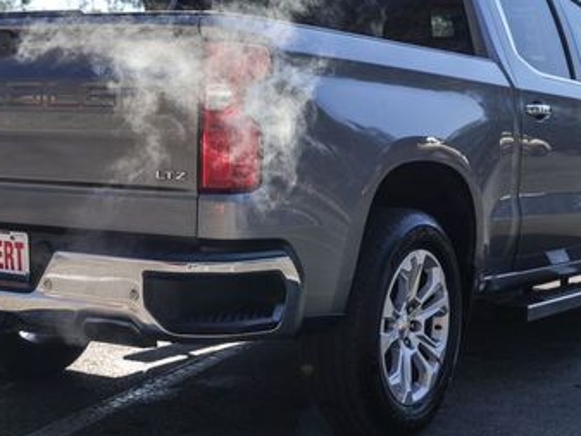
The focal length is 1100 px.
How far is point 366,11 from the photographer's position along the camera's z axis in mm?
5335

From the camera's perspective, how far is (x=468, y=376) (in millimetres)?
5340

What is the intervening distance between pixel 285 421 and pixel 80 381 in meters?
1.12

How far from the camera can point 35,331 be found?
3.73m

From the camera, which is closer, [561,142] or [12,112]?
[12,112]

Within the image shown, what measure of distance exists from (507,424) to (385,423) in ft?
2.27

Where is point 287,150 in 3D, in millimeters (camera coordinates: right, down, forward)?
(-11, -217, 3546)

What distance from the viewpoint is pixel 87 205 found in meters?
3.59

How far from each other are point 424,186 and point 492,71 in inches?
26.5

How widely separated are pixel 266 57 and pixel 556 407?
2.23 meters

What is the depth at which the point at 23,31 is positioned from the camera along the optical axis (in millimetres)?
3708

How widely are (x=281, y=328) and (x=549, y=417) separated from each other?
161 centimetres

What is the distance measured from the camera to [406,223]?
4.14 meters

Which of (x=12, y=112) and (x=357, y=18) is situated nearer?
(x=12, y=112)

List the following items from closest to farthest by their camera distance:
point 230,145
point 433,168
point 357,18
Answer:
1. point 230,145
2. point 433,168
3. point 357,18

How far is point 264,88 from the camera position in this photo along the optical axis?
11.4 ft

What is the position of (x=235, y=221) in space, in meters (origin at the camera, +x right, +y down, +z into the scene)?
(-0.17, 0.01, 3.42)

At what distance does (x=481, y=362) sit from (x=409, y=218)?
1723 millimetres

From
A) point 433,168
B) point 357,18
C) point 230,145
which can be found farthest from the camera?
point 357,18

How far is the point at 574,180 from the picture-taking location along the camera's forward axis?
5.56m

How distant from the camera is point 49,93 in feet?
12.0

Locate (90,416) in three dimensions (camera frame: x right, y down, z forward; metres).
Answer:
(-0.82, 0.81, 4.53)

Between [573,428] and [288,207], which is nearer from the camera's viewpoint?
[288,207]
